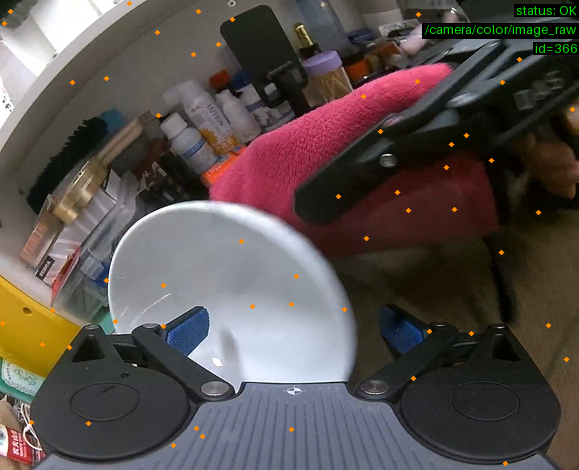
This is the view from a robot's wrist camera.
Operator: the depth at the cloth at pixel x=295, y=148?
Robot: 9.8 cm
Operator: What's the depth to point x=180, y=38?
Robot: 27.3 cm
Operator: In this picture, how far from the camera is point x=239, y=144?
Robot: 33.5 cm
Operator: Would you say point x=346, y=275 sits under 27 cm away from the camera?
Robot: Yes
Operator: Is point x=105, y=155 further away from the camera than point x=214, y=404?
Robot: Yes
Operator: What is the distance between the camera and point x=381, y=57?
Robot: 31.6 cm
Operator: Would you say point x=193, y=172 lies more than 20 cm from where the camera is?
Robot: Yes
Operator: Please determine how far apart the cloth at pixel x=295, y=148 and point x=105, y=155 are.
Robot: 28.3 cm
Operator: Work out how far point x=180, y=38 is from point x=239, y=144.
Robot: 19.3 cm
